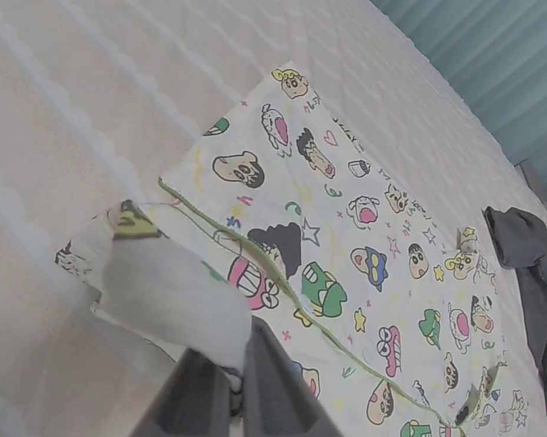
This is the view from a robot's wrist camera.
[INFO] 3D distance between point (201,30) and point (222,106): 12.7 centimetres
[INFO] camera range to point (88,134): 19.0 centimetres
[INFO] depth to point (447,236): 45.7 centimetres
